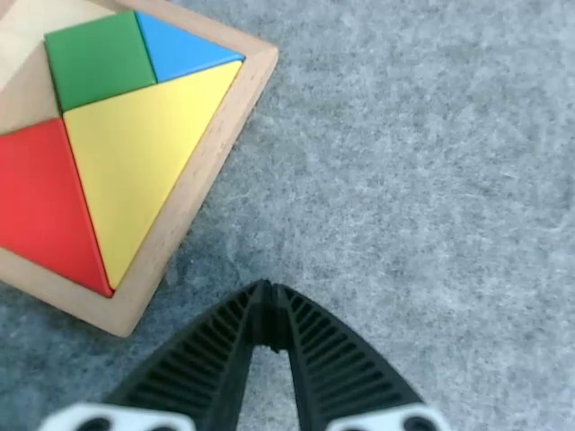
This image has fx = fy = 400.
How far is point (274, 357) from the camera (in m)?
0.137
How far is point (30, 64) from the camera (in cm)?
15.8
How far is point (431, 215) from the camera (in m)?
0.152
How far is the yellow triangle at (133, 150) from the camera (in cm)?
14.6
